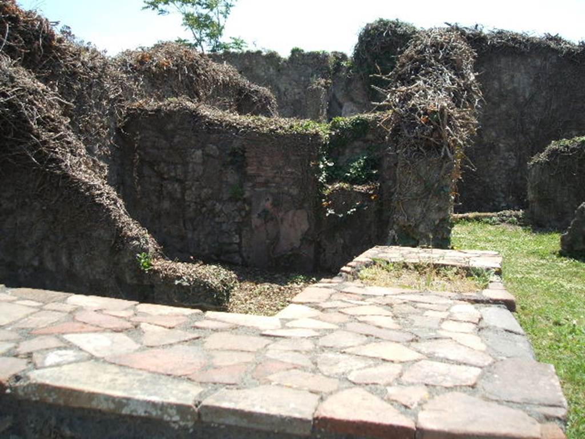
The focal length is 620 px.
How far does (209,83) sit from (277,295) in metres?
5.37

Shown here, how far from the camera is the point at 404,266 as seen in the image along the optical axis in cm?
493

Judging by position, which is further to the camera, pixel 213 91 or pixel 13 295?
pixel 213 91

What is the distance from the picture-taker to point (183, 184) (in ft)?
27.4

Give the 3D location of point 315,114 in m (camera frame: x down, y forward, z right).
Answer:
(-3.02, 17.73, 0.65)

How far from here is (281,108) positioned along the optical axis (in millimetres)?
18469

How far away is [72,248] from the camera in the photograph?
5.57 meters

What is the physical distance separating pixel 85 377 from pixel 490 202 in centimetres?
1249

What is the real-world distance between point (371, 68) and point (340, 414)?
1293 cm

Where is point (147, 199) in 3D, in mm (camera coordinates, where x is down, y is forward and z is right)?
(-276, 8367, -1969)

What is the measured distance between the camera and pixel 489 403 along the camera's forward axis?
2217mm

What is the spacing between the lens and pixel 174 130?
8320 millimetres

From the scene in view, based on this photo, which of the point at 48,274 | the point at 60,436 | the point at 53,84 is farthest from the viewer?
the point at 53,84

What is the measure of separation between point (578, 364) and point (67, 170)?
4352 mm

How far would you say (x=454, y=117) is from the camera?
743 centimetres

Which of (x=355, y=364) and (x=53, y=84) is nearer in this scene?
(x=355, y=364)

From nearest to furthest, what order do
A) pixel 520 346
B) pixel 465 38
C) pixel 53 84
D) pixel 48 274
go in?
pixel 520 346 < pixel 48 274 < pixel 53 84 < pixel 465 38

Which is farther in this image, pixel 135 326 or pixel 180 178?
pixel 180 178

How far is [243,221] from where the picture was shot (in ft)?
27.1

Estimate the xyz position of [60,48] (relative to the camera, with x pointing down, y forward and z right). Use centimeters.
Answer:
(-193, 693, -261)

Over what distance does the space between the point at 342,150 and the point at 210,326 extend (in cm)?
565

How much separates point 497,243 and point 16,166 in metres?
6.64

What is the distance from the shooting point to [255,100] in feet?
42.5
